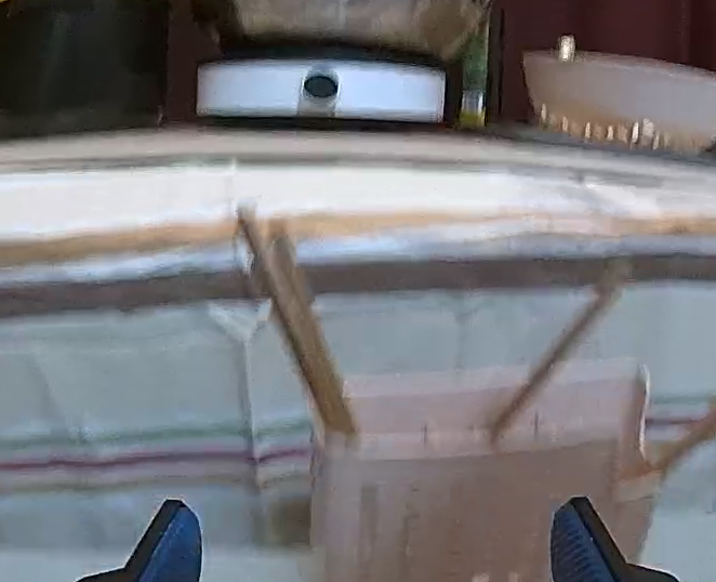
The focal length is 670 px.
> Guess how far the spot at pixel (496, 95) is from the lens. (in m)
0.881 meters.
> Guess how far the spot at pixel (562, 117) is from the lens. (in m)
0.610 meters.
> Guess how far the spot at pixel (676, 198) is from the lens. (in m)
0.517 meters.
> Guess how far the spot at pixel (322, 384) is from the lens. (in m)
0.250 meters.
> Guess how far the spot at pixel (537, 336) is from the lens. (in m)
0.496 meters.
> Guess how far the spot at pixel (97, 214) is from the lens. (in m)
0.450 meters.
